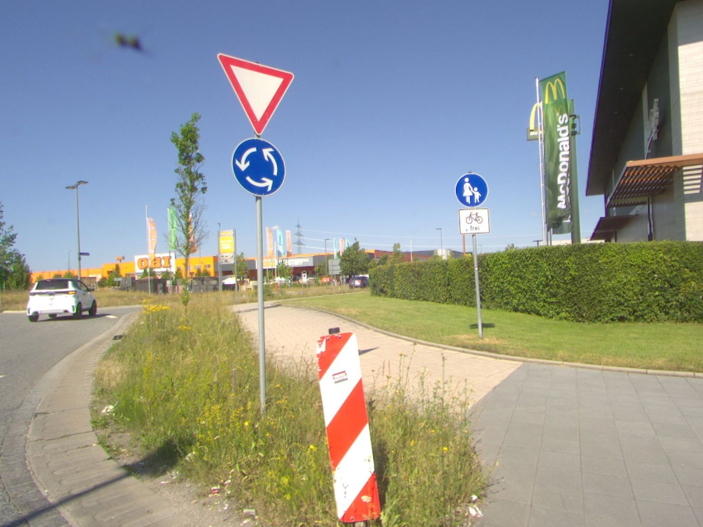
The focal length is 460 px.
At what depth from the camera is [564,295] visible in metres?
10.3

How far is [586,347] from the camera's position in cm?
711

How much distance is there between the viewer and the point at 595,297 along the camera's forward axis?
9.63 m

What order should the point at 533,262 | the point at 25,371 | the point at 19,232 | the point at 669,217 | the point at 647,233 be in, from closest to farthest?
the point at 25,371 < the point at 533,262 < the point at 669,217 < the point at 647,233 < the point at 19,232

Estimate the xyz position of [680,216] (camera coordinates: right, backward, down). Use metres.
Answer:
(10.55, -14.19, -1.46)

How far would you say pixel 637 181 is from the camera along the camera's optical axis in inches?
615

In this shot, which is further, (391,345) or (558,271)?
(558,271)

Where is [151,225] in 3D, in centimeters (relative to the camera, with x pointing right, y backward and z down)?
(-2086, -4944, -378)

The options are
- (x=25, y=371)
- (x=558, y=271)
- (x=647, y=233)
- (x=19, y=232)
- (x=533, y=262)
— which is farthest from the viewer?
(x=19, y=232)

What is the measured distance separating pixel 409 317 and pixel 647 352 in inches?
272

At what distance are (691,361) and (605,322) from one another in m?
3.78

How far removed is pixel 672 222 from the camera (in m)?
15.3

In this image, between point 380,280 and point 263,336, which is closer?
point 263,336

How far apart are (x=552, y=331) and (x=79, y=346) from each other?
9610mm

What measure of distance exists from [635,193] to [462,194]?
545 inches

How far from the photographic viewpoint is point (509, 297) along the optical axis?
12386mm

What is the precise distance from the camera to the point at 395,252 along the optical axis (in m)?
56.9

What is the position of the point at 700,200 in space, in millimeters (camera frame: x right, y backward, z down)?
(10440, -13200, -1818)

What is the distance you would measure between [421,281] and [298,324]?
293 inches

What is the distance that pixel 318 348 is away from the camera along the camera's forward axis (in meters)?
8.50

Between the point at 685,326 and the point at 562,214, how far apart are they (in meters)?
13.6

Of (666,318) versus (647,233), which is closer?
(666,318)

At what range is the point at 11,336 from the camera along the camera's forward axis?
11.7 m
